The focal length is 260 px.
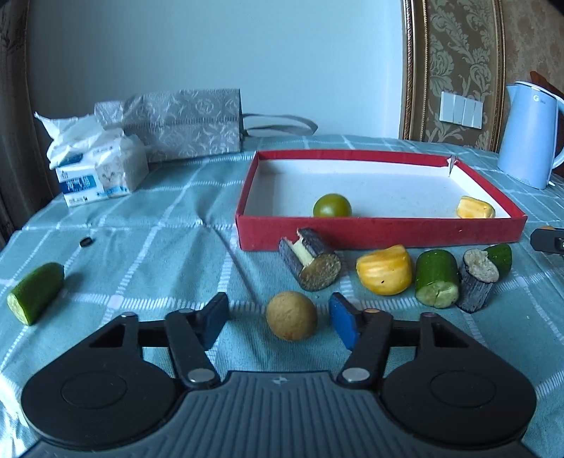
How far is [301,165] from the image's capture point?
363mm

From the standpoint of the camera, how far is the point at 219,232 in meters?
0.247

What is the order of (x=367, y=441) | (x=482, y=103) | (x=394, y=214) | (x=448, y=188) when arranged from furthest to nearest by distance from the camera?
(x=482, y=103), (x=448, y=188), (x=394, y=214), (x=367, y=441)

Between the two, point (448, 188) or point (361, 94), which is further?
point (361, 94)

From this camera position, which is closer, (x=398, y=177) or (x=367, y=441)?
(x=367, y=441)

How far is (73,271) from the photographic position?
7.90 inches

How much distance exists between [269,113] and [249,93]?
80 millimetres

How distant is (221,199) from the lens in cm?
30.7

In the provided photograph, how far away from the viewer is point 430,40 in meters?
0.481

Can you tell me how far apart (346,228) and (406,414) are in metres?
0.167

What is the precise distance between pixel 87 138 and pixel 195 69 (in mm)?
454

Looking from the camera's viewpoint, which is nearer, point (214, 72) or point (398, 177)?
point (398, 177)

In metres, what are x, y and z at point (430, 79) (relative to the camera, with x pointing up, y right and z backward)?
(0.428, 0.418, -0.546)

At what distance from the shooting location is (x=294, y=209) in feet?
0.920

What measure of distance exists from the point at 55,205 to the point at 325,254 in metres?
0.452

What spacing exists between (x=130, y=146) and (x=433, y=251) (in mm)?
396

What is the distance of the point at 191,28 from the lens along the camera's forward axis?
0.539 metres

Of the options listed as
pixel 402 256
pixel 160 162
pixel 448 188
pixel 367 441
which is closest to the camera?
pixel 367 441

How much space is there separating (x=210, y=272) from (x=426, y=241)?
187 millimetres

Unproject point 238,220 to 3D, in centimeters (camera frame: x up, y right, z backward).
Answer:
(1.2, -3.2, -20.5)

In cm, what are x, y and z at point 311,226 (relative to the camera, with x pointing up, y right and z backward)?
(0.6, 2.5, -20.2)

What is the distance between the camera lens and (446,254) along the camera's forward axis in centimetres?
16.3

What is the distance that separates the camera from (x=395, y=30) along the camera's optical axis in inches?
19.77
